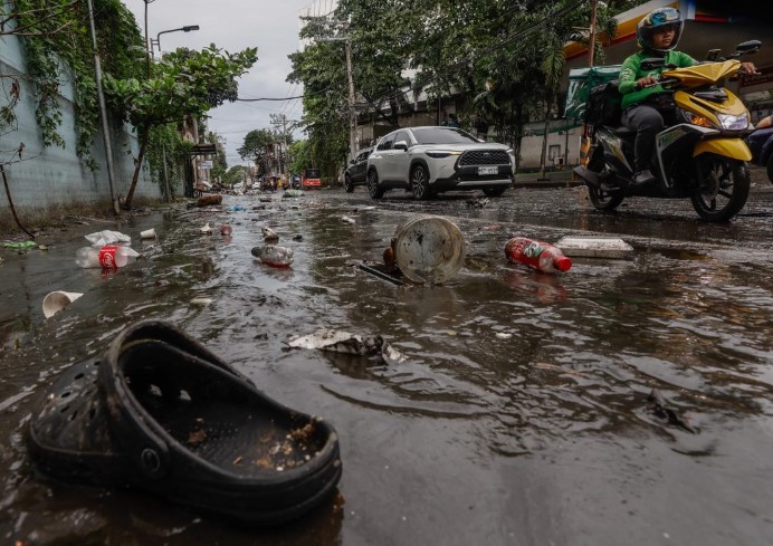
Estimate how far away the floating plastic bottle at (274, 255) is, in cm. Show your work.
Endpoints: (251, 253), (293, 258)
Actual size ≈ 29.5 cm
Apparent size = √((293 - 251)² + (258 - 253)²) = 42 px
Focal length ≈ 470 px
Distance = focal length × actual size / apparent size = 470 × 29.5 / 42 = 330.1 cm
